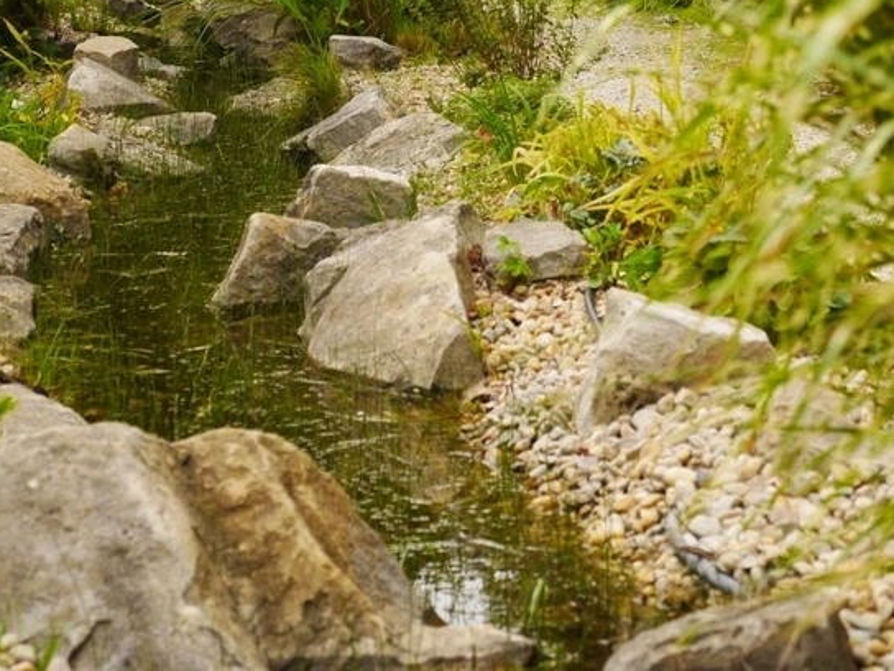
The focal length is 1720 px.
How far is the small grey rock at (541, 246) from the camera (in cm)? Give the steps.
Edge pixels: (481, 250), (588, 250)
Real span ≈ 31.4 cm
Span in pixels = 588 − 481 = 107 px
Distance from the camera = focal length × real span / span in pixels = 1720 × 31.4 / 107 = 504.7 cm
